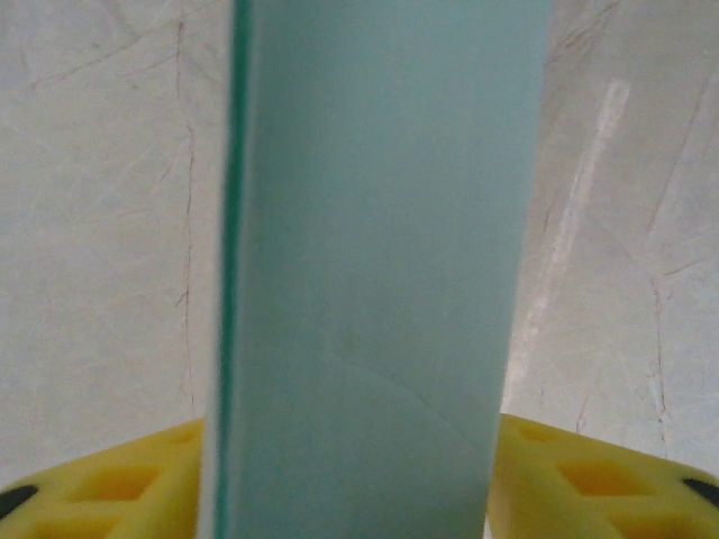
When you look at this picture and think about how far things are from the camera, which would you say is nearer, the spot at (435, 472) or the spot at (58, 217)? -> The spot at (435, 472).
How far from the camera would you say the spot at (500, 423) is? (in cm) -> ~8.1 cm.
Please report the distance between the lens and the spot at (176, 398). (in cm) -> ~17.2 cm.
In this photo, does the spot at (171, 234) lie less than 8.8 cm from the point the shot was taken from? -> No.
